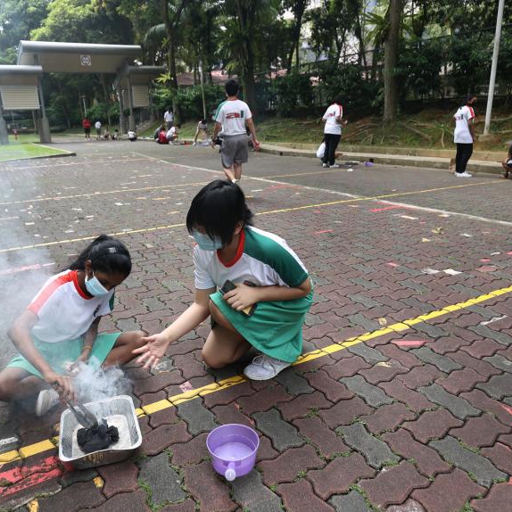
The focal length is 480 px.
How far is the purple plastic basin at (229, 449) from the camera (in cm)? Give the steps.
Edge pixels: (231, 423), (231, 481)
Actual span ≈ 27.7 cm
Span in pixels = 481 - 423 = 58 px
Distance = focal length * actual span / span in pixels = 480 * 27.7 / 58 = 229.2 cm
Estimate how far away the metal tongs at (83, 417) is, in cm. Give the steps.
Edge pixels: (68, 403), (95, 427)
Actual span ≈ 16.9 cm
Span in pixels = sqrt((95 - 68)^2 + (427 - 403)^2) = 36 px
Distance = focal length * actual span / span in pixels = 480 * 16.9 / 36 = 225.3 cm
